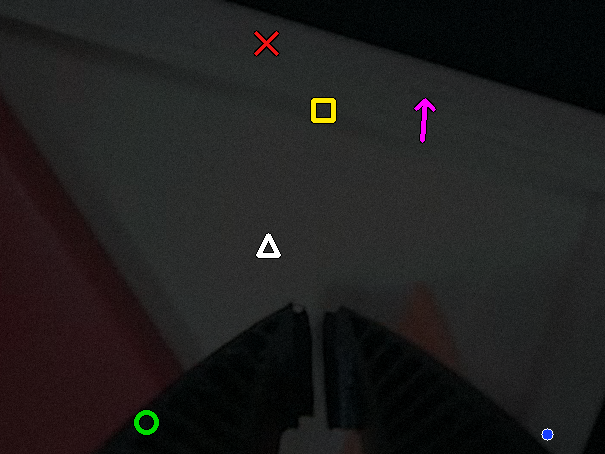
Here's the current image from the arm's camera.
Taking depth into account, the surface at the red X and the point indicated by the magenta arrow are 2.4 centimetres apart.
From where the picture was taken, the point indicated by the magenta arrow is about 11.2 centimetres away.
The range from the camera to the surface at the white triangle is 12.5 centimetres.
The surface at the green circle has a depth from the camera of 10.2 centimetres.
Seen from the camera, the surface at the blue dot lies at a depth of 12.5 centimetres.
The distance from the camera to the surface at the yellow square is 11.7 centimetres.
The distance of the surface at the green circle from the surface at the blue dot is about 6.5 centimetres.
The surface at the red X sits 11.3 centimetres from the camera.
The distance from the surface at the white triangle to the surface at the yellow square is 2.4 centimetres.
